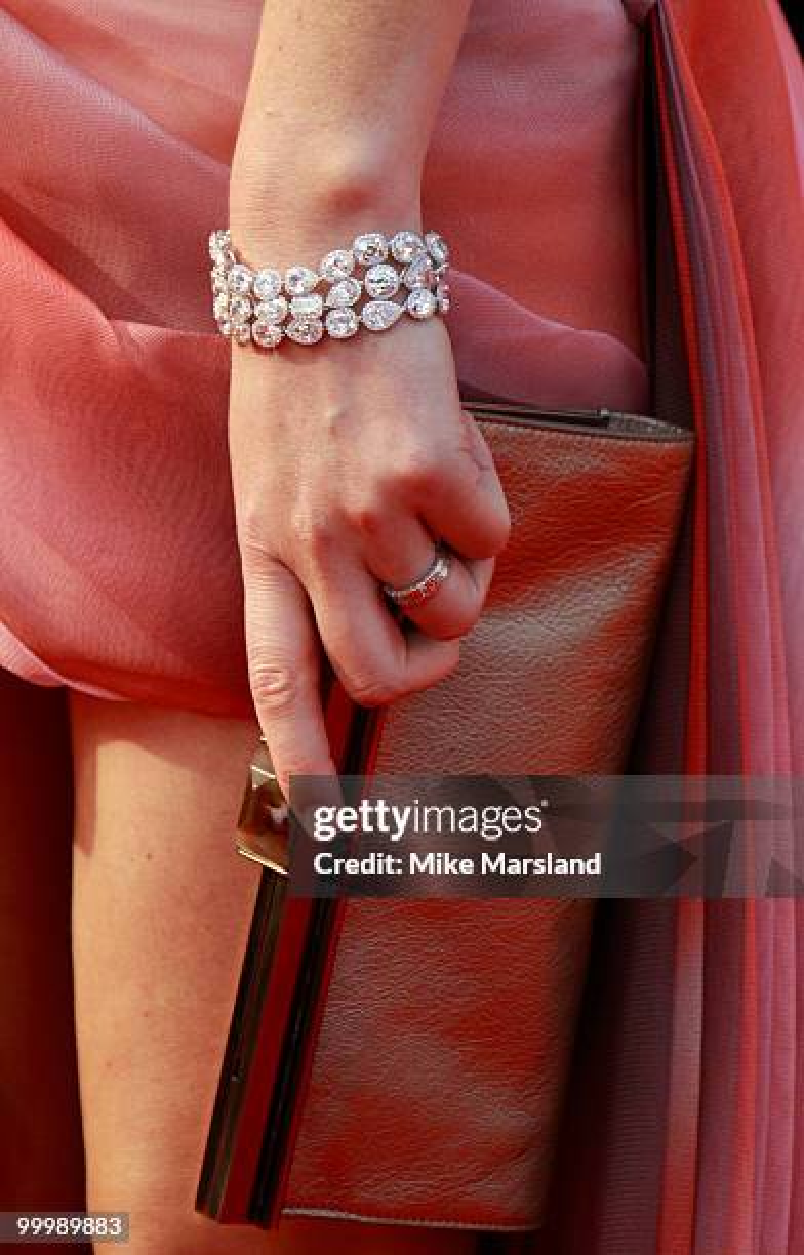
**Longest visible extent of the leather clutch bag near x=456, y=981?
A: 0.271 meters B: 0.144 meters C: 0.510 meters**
A

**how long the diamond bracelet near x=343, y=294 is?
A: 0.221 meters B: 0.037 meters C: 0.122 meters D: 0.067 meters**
D

